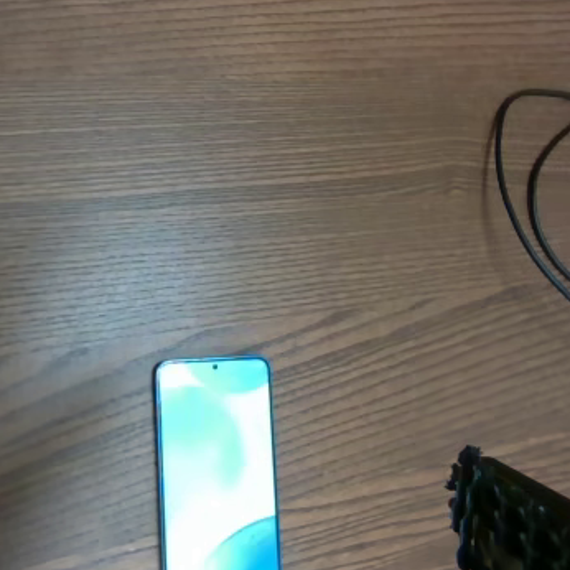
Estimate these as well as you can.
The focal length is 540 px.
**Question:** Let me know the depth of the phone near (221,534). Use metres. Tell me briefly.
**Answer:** Measured from the camera, the phone is 0.328 meters away.

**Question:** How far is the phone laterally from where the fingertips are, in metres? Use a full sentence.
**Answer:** For the fingers to line up with the phone, the hand should shift 0.010 meters to the right.

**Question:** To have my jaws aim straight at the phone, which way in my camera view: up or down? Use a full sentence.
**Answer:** In the wrist camera frame, the gripper points at the phone by going down.

